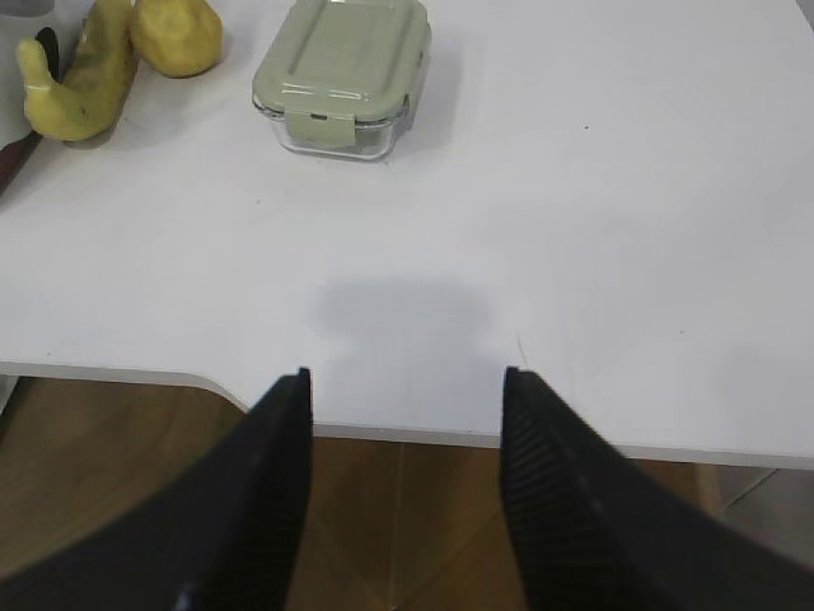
Input: To come in line with the gripper, should the pear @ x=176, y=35 be moved right or left in this photo?
Output: right
Input: Does the claw lie to the right of the banana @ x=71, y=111 here? Return a boolean.
Output: True
Input: Would going 200 millimeters forward take the gripper's fingertips beyond the banana? Return a boolean.
Output: False
